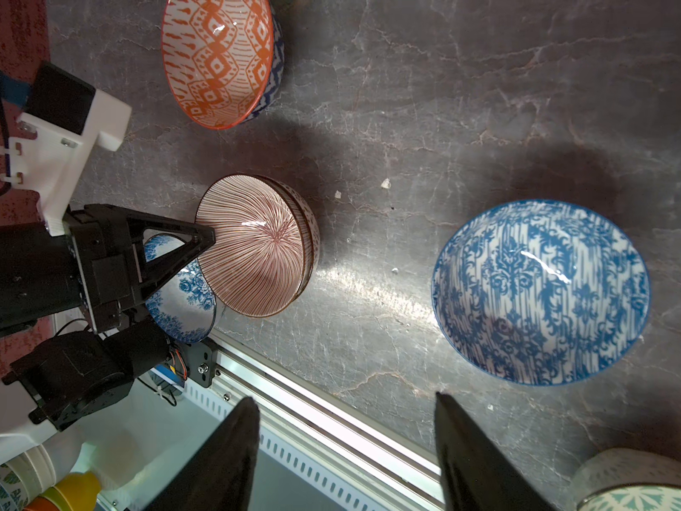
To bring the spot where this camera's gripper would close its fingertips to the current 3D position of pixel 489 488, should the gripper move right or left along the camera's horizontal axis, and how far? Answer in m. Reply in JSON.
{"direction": "right", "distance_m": 0.031}

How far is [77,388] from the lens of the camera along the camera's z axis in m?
0.297

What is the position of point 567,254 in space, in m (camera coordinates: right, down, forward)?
(0.162, -0.001, 0.203)

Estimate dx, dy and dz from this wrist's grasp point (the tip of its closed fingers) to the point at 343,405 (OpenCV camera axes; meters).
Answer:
(0.003, 0.112, 0.238)

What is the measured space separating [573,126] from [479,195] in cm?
7.2

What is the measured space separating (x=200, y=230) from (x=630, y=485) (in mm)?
352

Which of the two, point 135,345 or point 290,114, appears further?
point 135,345

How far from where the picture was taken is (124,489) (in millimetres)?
611

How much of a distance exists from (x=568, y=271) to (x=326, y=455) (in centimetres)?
32.5

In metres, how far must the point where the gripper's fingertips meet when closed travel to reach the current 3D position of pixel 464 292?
0.171

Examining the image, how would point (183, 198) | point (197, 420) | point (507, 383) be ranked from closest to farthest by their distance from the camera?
point (507, 383)
point (183, 198)
point (197, 420)

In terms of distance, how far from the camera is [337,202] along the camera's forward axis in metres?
0.279

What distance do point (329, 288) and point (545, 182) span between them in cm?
20.7

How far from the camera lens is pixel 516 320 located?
0.227m

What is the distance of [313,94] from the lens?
264 mm

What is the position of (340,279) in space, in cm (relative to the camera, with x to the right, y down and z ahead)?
(0.0, 2.3, 29.8)

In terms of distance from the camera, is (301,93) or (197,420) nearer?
(301,93)

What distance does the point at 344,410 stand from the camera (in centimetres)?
33.5

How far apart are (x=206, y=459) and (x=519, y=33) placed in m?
0.279

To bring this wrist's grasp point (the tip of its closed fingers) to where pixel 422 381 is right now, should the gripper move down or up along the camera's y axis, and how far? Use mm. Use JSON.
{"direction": "down", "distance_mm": 68}

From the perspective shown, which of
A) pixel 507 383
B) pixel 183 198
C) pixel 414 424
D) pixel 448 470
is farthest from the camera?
pixel 183 198

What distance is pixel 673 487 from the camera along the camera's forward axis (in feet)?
0.577

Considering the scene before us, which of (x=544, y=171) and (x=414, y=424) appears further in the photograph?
(x=414, y=424)

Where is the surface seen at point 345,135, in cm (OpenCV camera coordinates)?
(0.5, -10.3, 26.1)

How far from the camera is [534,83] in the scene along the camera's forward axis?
0.201m

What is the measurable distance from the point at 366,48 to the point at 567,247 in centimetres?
21.1

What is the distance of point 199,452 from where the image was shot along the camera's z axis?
72 mm
